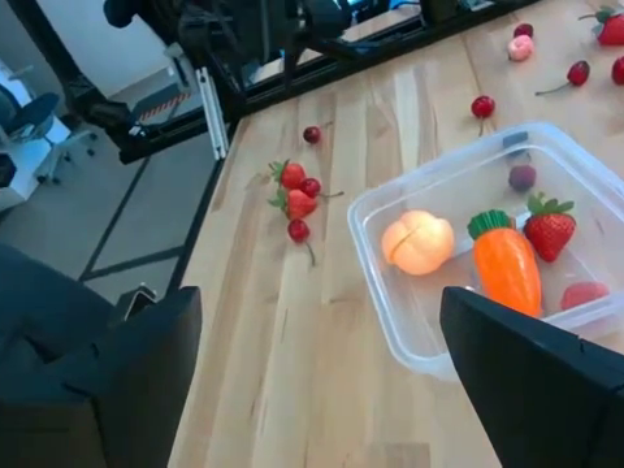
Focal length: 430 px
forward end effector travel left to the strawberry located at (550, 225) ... 18.8 cm
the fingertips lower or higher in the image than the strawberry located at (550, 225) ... lower
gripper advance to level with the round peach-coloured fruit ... 21.0 cm
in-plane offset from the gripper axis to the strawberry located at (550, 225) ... 17.3 cm right / 4.5 cm down
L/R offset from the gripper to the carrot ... 13.5 cm right
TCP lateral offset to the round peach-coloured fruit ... 8.6 cm right
